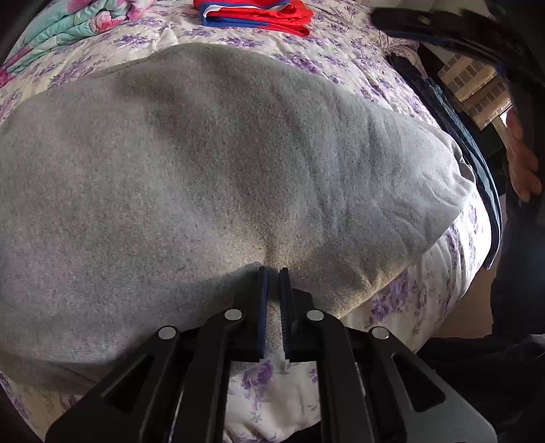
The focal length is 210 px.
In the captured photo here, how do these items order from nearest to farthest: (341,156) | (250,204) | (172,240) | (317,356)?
(317,356)
(172,240)
(250,204)
(341,156)

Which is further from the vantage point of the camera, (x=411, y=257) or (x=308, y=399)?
(x=411, y=257)

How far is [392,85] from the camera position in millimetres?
344

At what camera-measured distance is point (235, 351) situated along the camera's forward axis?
2.52 inches

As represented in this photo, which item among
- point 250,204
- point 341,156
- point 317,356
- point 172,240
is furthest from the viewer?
point 341,156

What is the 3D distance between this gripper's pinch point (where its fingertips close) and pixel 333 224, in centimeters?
5.6

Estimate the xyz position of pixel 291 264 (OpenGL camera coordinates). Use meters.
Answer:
(0.012, -0.024, -0.123)

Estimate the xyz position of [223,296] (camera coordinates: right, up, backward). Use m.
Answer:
(-0.024, -0.038, -0.102)

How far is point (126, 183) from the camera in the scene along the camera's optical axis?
0.084 meters

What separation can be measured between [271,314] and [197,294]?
0.133 feet

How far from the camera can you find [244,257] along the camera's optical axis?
113 mm

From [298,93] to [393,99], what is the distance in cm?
33.1

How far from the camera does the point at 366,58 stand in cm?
35.6

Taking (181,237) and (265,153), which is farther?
(265,153)

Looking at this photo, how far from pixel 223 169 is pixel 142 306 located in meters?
0.083

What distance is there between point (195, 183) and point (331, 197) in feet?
0.289

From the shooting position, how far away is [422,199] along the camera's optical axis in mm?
172

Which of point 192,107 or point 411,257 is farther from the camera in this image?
point 411,257

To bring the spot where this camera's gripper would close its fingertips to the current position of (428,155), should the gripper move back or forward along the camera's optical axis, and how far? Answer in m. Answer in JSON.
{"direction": "forward", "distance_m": 0.060}

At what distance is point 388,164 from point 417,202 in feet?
0.168

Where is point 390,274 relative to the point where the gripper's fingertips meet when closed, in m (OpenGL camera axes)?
(0.088, -0.002, -0.003)

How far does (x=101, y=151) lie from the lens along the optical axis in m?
0.078

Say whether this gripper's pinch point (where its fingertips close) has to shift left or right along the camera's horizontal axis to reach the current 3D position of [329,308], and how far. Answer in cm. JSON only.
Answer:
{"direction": "right", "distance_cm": 3.5}

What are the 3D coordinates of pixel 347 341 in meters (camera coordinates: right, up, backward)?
(0.027, -0.041, -0.061)

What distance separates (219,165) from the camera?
10.9cm

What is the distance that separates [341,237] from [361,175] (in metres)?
0.052

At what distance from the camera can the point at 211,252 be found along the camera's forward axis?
0.104 meters
